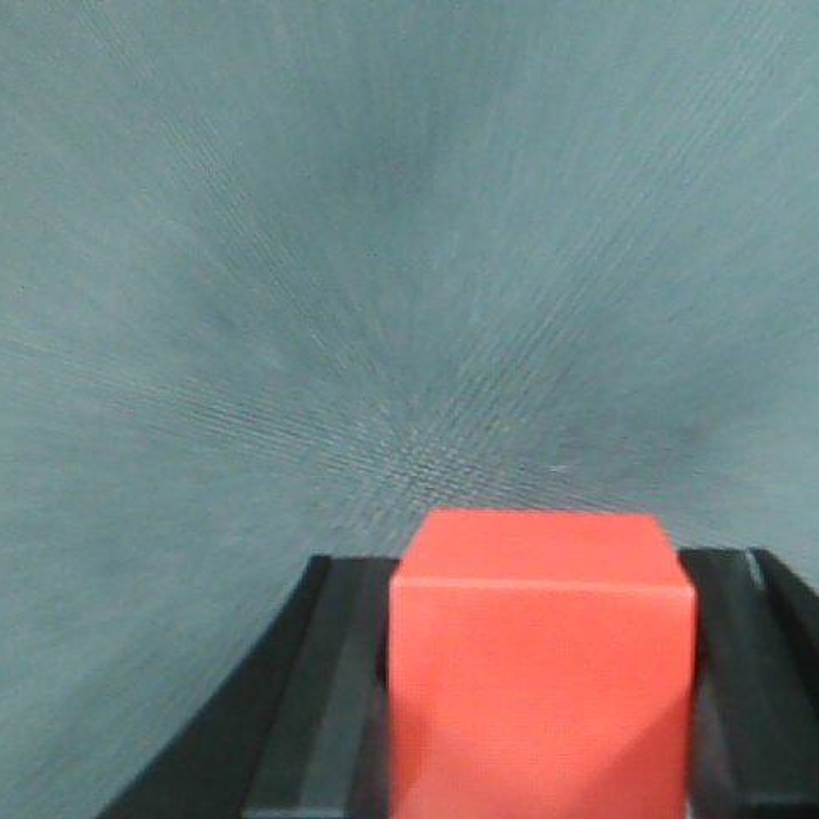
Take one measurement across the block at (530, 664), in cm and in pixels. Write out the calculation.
Real size ~ 3.4 cm
Endpoints: (385, 662), (696, 668)
Size in pixels = sqrt((696 - 385)**2 + (668 - 662)**2) = 311 px
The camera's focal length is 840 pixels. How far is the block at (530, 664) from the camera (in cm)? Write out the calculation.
Distance = focal length * real size / size in pixels = 840 * 3.4 / 311 = 9.2 cm
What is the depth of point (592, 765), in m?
0.10
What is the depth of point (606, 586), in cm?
9.3
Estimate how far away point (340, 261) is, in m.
0.18
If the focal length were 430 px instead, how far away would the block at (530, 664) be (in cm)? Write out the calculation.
Distance = focal length * real size / size in pixels = 430 * 3.4 / 311 = 4.7 cm
